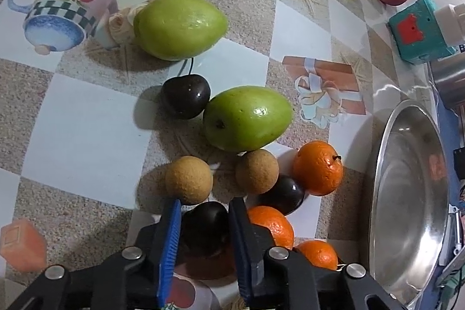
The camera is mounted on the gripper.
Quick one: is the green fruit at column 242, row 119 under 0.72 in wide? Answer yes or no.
No

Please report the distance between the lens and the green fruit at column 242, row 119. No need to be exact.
About 5 in

